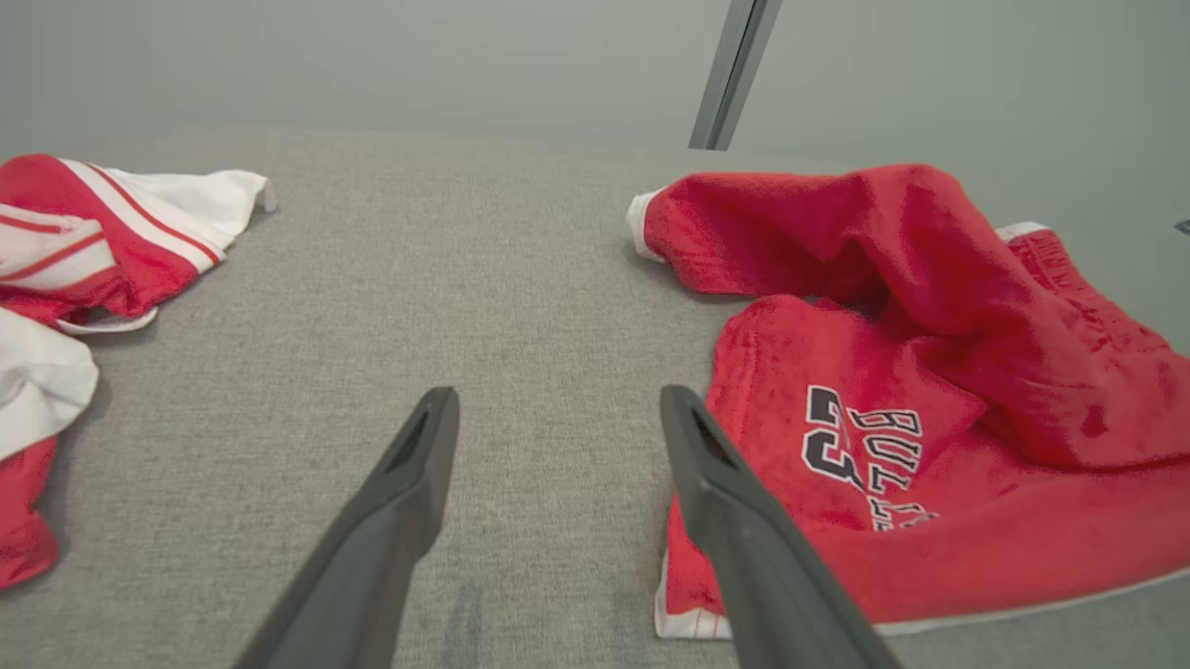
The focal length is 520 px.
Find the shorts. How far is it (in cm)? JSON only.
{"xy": [945, 416], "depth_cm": 19.6}
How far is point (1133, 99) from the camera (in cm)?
75.0
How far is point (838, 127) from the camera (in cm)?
73.6
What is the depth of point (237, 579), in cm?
15.1
